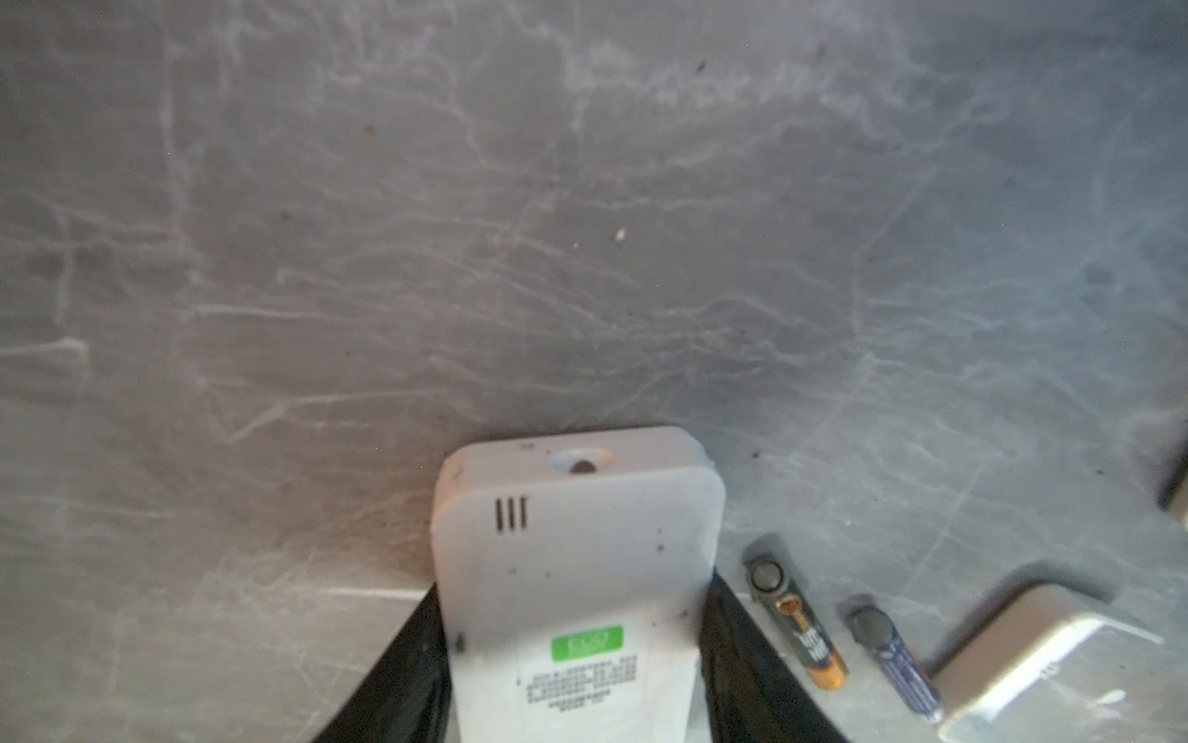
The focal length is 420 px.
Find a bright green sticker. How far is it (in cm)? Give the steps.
Position in the image: (600, 641)
Endpoints: (552, 651), (623, 636)
Size in pixels = √((623 - 552)² + (651 - 636)²) = 73 px
Actual size ≈ 1.5 cm
Distance from the camera = focal length × actual size / size in pixels = 420 × 1.5 / 73 = 8.6 cm
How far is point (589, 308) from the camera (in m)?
0.08
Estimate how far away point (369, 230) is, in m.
0.07
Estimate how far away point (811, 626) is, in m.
0.10
